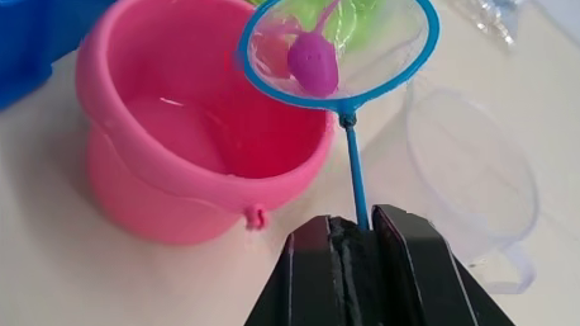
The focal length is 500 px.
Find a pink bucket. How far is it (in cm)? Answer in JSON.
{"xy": [226, 151], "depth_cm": 28.6}
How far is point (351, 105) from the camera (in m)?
0.174
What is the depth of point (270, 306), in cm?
6.5
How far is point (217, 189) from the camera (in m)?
0.195
